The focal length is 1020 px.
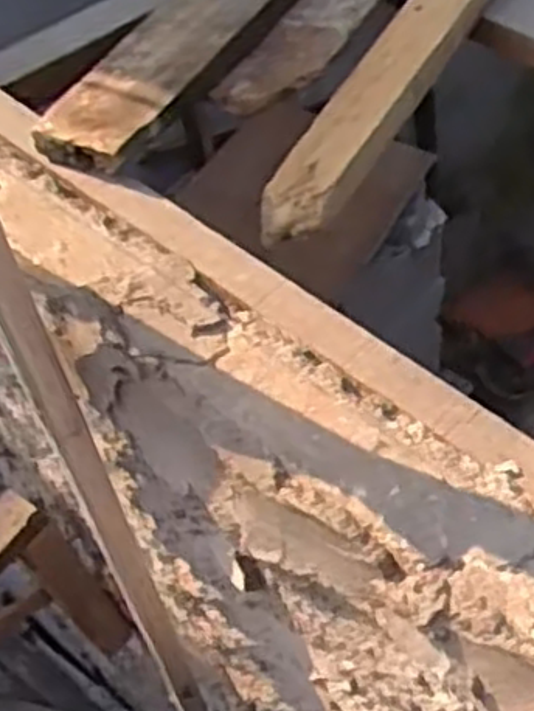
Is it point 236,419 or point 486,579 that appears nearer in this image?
point 486,579

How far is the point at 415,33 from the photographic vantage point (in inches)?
39.79

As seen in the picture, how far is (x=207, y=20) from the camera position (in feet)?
3.23

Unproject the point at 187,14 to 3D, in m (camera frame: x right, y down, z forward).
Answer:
(-0.073, -0.317, 0.973)

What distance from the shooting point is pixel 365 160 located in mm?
961

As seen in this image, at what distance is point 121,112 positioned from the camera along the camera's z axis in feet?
2.95

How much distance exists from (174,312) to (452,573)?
11.17 inches

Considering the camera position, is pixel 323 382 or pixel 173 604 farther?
pixel 173 604

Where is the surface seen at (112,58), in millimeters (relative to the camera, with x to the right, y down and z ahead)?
(-139, -270, 954)

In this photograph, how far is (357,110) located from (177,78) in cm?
17.4

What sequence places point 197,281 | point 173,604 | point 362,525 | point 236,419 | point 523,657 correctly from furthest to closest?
point 173,604, point 197,281, point 236,419, point 362,525, point 523,657

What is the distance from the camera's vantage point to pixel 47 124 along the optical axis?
895mm

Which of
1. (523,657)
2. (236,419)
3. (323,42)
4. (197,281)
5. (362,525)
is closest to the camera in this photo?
(523,657)

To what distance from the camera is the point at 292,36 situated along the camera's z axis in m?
1.00

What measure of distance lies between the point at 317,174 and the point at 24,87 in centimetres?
30.9

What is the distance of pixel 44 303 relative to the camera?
80.4cm

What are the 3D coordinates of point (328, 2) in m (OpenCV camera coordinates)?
(0.062, -0.352, 1.029)

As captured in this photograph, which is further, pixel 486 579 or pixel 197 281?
pixel 197 281

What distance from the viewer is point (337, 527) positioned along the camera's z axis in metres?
0.65

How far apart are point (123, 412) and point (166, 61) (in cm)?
33.5

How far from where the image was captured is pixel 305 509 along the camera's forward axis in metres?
0.67

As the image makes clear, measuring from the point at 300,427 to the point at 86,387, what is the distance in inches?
8.20

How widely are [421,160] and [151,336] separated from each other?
1745 mm
